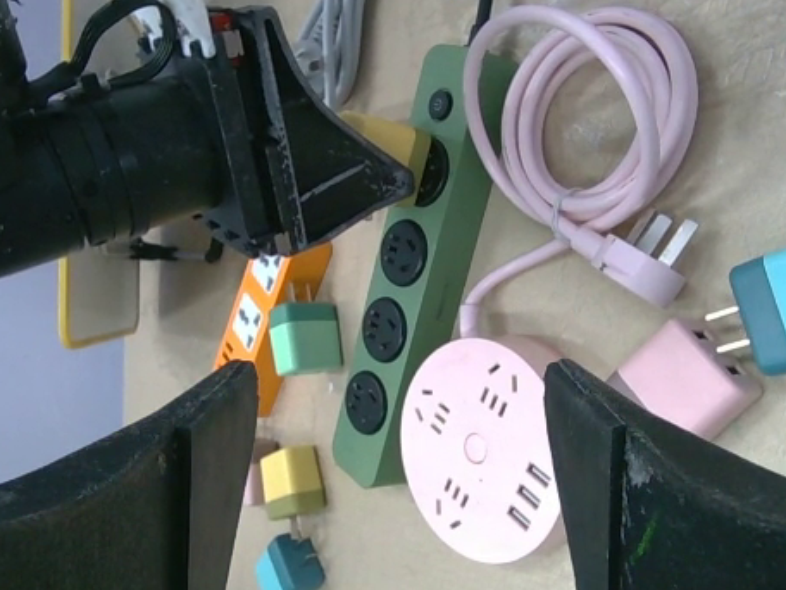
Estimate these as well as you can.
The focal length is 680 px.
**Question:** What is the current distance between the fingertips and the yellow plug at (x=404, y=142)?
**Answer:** About 21.2 centimeters.

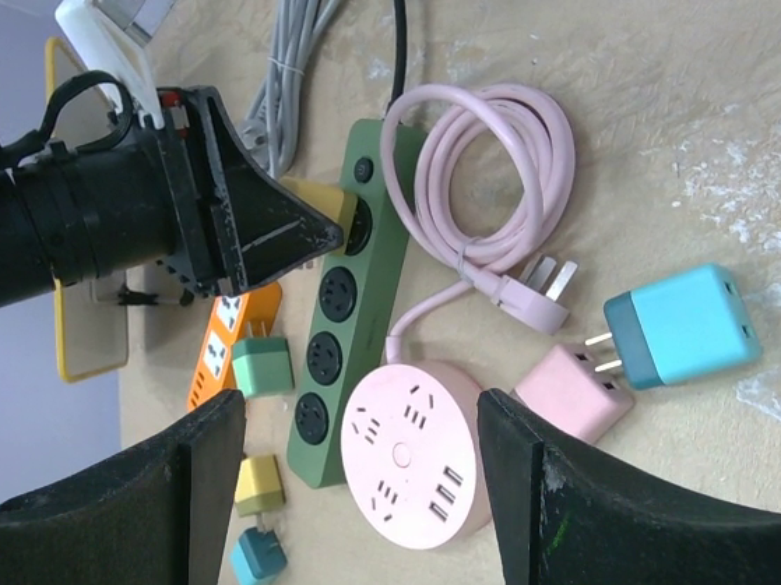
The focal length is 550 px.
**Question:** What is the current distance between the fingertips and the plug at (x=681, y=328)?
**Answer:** About 14.1 centimeters.

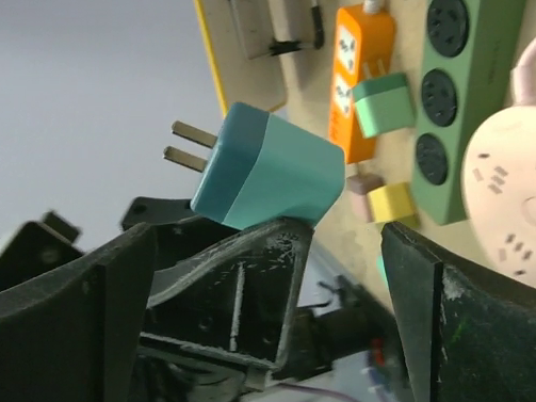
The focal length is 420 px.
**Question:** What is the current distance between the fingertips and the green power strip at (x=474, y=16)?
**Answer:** About 16.0 centimeters.

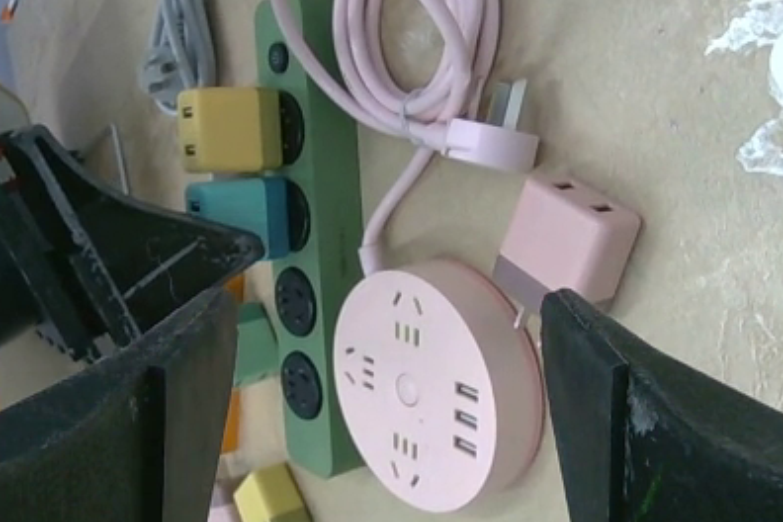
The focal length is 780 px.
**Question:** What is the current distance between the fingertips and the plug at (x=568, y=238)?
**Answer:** About 13.5 centimeters.

